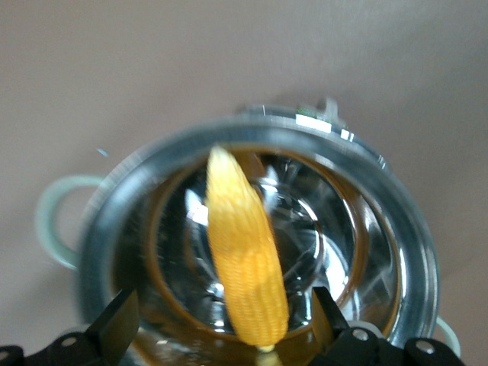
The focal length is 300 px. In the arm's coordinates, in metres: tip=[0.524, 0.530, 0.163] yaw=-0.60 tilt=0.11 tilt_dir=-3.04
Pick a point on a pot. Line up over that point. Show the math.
Pot: pixel (400, 229)
Spot straight below the gripper: (234, 262)
Error right in the picture ≈ 0.108 m
Error up in the picture ≈ 0.024 m
Picture right, in the arm's axes = (cos(yaw), sin(yaw)) = (cos(-0.60), sin(-0.60)) = (0.825, -0.565)
Picture up, in the arm's axes = (-sin(yaw), cos(yaw)) = (0.565, 0.825)
Move = error right * picture right + error up * picture up = 0.108 * (0.825, -0.565) + 0.024 * (0.565, 0.825) = (0.103, -0.041) m
Goal = tip + move = (0.524, 0.530) + (0.103, -0.041) = (0.627, 0.489) m
Distance to move = sqrt(0.103^2 + (-0.041)^2) = 0.111 m
Lined up before the move (within 0.02 m)? 0.111 >= 0.02, so no
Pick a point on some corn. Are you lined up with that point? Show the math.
Corn: pixel (244, 252)
Spot straight below the gripper: (234, 262)
Error right in the picture ≈ 0.007 m
Error up in the picture ≈ 0.008 m
Picture right, in the arm's axes = (cos(yaw), sin(yaw)) = (cos(-0.60), sin(-0.60)) = (0.825, -0.565)
Picture up, in the arm's axes = (-sin(yaw), cos(yaw)) = (0.565, 0.825)
Move = error right * picture right + error up * picture up = 0.007 * (0.825, -0.565) + 0.008 * (0.565, 0.825) = (0.010, 0.003) m
Goal = tip + move = (0.524, 0.530) + (0.010, 0.003) = (0.534, 0.533) m
Distance to move = sqrt(0.010^2 + 0.003^2) = 0.010 m
Lined up (within 0.02 m)? 0.010 < 0.02, so yes
